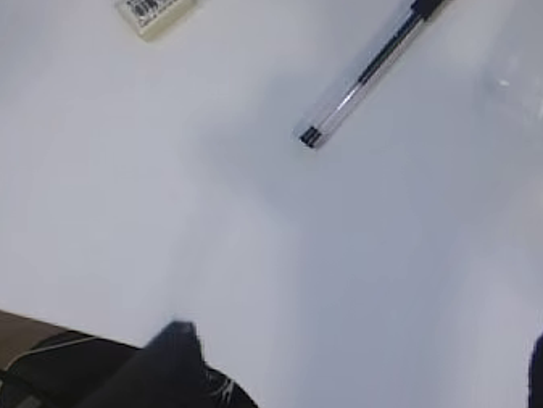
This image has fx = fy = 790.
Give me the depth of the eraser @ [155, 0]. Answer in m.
Around 0.396 meters.
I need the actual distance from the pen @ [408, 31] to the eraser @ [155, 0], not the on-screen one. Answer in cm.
Around 12.5 centimeters.
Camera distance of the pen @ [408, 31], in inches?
Around 14.6 inches.
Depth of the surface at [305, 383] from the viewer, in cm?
Around 36.9 centimeters.
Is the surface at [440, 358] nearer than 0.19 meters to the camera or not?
Nope.
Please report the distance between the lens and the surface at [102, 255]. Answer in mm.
Around 399 millimeters.
